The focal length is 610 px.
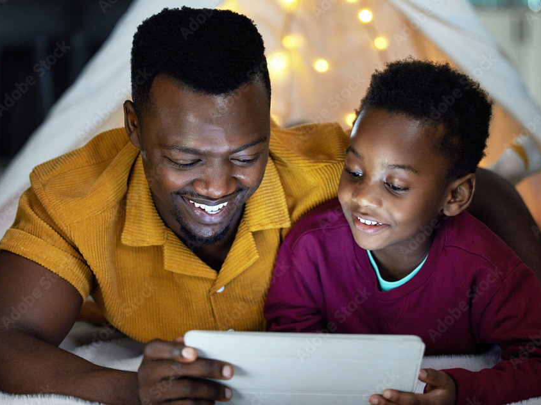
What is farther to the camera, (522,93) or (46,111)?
(46,111)

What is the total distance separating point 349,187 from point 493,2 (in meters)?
4.69

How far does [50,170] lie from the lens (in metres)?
1.13

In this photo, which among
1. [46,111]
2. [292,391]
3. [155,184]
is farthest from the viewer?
[46,111]

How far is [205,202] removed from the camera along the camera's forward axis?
1.02 m

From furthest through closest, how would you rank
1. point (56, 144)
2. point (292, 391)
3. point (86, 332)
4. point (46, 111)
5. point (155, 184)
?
point (46, 111)
point (56, 144)
point (86, 332)
point (155, 184)
point (292, 391)

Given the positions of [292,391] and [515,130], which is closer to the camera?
[292,391]

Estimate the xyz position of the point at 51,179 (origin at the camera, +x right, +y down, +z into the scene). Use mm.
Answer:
(-400, -43, 1114)

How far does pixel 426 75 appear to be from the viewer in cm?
107

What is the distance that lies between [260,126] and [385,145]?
0.70 feet

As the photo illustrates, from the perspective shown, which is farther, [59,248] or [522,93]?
[522,93]

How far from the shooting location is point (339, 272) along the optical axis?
3.81 feet

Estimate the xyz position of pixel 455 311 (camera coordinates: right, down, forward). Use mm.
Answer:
(336, 197, 1091)

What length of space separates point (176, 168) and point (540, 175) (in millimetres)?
1263

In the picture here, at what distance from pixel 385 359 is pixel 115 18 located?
3361 millimetres

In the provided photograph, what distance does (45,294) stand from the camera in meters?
1.03

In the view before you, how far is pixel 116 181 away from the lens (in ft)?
3.72

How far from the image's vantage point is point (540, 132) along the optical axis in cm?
168

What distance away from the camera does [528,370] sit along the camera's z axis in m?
0.96

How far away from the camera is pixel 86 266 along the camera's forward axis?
1092mm

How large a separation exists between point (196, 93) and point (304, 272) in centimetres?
41

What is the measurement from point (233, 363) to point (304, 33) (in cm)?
137

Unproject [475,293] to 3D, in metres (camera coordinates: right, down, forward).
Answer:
(0.36, 0.16, 1.06)
